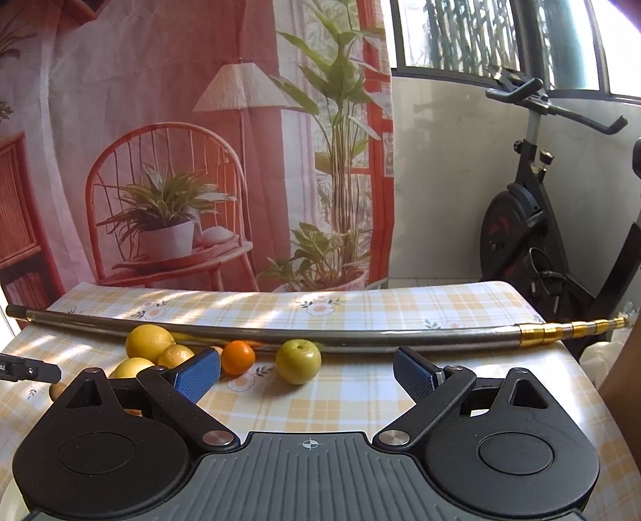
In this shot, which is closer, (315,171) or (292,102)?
(292,102)

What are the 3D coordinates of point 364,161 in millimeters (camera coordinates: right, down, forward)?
(167, -348, 818)

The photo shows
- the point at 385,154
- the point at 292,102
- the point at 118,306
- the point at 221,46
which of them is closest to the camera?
the point at 118,306

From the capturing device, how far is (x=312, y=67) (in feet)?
2.082

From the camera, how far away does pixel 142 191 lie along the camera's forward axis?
0.584 meters

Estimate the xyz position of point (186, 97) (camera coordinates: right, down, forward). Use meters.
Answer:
(-0.271, -0.409, 0.538)

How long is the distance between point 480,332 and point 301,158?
0.618m

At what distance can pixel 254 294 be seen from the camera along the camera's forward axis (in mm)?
472

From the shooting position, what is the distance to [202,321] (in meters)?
0.407

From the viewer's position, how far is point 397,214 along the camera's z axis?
49.77 inches

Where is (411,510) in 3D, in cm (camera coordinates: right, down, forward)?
(1.7, 3.8, 3.7)

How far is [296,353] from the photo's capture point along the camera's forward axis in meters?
0.281

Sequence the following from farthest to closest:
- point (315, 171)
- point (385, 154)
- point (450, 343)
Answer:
point (385, 154)
point (315, 171)
point (450, 343)

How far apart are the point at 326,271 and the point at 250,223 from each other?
0.282 m

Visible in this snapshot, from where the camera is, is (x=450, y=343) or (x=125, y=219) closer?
(x=450, y=343)

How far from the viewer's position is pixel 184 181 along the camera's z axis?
0.622 meters

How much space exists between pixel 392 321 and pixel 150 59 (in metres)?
0.712

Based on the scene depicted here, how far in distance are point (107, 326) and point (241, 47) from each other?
654 millimetres

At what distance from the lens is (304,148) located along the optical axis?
727 mm

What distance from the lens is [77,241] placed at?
54.8cm

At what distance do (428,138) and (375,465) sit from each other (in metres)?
1.334

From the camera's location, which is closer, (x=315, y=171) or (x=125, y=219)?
(x=125, y=219)

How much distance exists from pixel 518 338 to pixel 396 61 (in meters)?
1.319
